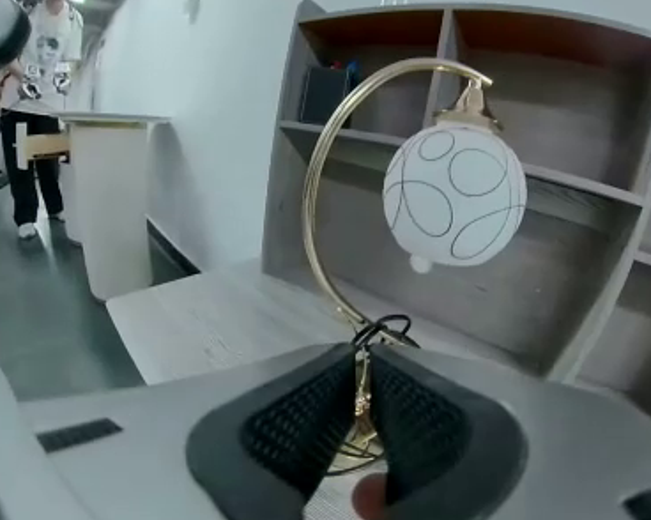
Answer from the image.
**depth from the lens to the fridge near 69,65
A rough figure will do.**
There isn't a fridge in this view.

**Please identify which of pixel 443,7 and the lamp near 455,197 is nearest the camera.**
The lamp near 455,197 sits closer.

